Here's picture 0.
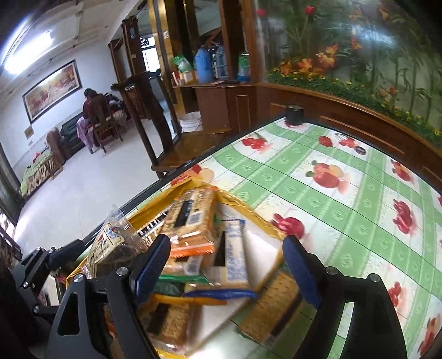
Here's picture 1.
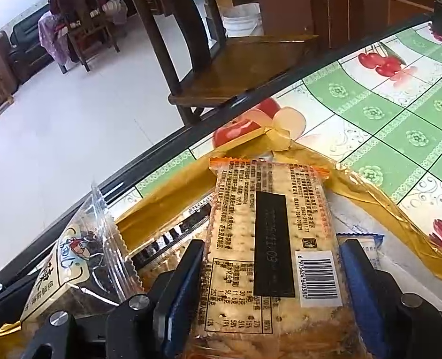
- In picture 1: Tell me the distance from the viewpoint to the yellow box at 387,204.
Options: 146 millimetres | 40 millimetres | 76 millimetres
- 146 millimetres
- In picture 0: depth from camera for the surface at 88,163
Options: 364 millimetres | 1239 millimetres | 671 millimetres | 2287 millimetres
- 2287 millimetres
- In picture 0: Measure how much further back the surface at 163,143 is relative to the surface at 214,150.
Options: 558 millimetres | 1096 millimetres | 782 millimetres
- 558 millimetres
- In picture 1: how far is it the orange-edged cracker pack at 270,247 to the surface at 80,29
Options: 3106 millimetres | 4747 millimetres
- 3106 millimetres
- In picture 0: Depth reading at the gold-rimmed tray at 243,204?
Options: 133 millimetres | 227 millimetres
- 227 millimetres
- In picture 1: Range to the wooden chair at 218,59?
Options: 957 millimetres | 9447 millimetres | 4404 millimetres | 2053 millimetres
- 957 millimetres
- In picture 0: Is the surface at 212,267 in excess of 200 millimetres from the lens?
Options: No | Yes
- No
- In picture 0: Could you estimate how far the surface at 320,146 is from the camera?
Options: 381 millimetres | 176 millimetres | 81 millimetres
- 381 millimetres
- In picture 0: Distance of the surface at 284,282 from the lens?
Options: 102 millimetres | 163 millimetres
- 163 millimetres
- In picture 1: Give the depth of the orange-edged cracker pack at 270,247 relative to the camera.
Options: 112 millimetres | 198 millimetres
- 112 millimetres
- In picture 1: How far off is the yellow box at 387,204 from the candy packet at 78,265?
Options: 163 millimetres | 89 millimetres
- 163 millimetres
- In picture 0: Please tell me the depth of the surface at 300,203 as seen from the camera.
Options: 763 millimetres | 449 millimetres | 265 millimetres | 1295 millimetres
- 265 millimetres
